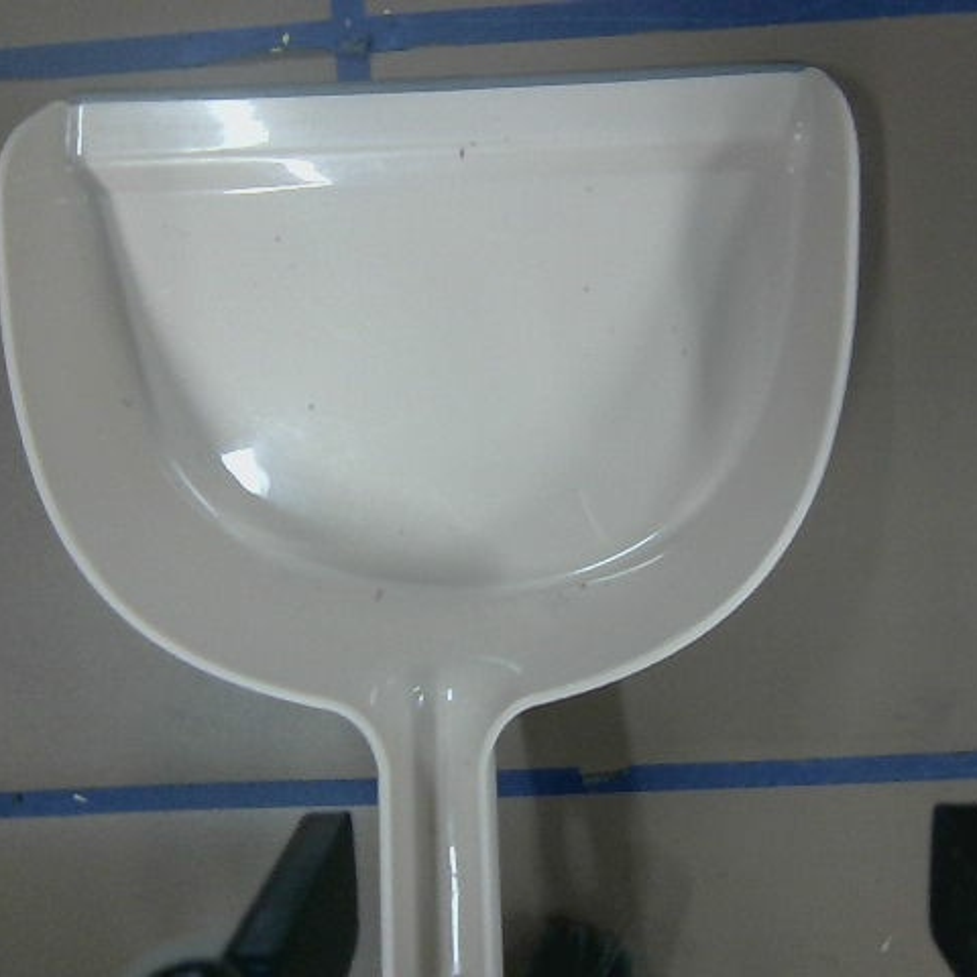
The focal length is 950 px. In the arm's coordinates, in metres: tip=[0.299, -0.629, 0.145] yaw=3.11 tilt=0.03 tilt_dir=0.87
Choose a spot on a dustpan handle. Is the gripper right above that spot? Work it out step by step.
Dustpan handle: pixel (440, 914)
Where the gripper would land: (624, 666)
Error right in the picture ≈ -0.050 m
Error up in the picture ≈ -0.063 m
Picture right, in the arm's axes = (cos(yaw), sin(yaw)) = (cos(3.11), sin(3.11)) = (-1.000, 0.032)
Picture up, in the arm's axes = (-sin(yaw), cos(yaw)) = (-0.032, -1.000)
Move = error right * picture right + error up * picture up = -0.050 * (-1.000, 0.032) + (-0.063) * (-0.032, -1.000) = (0.052, 0.061) m
Target = tip + move = (0.299, -0.629) + (0.052, 0.061) = (0.351, -0.568) m
Distance to move = sqrt(0.052^2 + 0.061^2) = 0.080 m
Lined up (within 0.02 m)? 0.080 >= 0.02, so no
